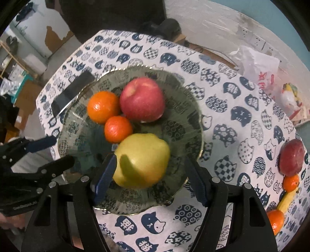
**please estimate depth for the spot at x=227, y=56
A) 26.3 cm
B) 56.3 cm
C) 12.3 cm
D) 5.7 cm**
B)

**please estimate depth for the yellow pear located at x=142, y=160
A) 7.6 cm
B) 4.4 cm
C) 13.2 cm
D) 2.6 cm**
C)

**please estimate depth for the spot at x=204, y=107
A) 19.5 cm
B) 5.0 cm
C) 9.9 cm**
A)

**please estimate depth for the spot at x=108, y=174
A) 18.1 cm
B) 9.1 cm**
B)

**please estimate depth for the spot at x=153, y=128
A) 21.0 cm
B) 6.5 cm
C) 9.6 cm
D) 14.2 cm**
A)

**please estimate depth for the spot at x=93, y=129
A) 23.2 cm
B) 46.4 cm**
A)

